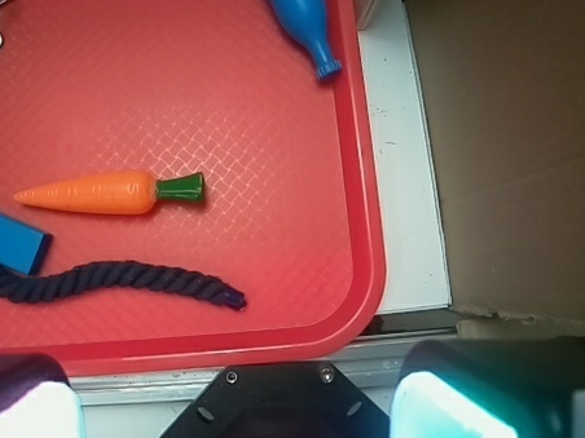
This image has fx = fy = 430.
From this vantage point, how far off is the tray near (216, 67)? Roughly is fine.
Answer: 12 in
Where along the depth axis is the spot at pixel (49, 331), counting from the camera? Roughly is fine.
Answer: 10 in
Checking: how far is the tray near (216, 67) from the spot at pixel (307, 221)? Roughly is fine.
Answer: 5 in
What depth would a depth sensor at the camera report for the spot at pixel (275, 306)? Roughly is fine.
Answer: 11 in
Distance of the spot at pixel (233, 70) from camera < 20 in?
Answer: yes
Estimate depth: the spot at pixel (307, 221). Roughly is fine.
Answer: 11 in
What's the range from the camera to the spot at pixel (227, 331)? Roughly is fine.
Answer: 11 in
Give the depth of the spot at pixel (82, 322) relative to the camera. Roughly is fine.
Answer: 10 in
